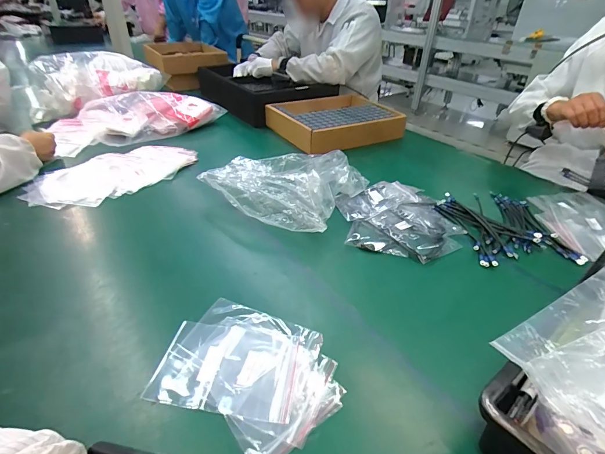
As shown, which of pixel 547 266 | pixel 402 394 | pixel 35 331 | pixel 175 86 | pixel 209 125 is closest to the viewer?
pixel 402 394

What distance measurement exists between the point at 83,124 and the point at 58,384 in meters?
1.021

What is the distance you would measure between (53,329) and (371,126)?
3.118 feet

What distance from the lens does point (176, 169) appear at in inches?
36.62

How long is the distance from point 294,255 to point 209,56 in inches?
54.94

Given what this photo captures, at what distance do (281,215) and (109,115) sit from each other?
776 mm

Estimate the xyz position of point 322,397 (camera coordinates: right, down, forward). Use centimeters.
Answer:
(2.4, 20.4, 42.2)

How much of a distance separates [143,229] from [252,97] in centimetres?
95.8

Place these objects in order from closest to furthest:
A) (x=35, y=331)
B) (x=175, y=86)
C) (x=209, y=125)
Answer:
(x=35, y=331) → (x=209, y=125) → (x=175, y=86)

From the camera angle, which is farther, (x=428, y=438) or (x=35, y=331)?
(x=35, y=331)

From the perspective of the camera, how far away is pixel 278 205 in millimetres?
751

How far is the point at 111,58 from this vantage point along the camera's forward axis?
1346 millimetres

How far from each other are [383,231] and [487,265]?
0.196m

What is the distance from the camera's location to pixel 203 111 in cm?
126.7

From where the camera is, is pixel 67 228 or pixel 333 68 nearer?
pixel 67 228

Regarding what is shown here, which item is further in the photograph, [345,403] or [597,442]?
[345,403]

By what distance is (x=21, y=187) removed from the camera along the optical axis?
79.3cm

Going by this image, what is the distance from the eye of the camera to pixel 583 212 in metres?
0.810

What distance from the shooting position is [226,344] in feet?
1.570

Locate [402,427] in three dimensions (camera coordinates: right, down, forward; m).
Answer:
(0.113, 0.227, 0.398)

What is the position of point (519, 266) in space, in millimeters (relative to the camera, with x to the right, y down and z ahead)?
(397, 73, 646)

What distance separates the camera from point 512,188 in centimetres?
97.9

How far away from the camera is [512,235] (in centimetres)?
72.1
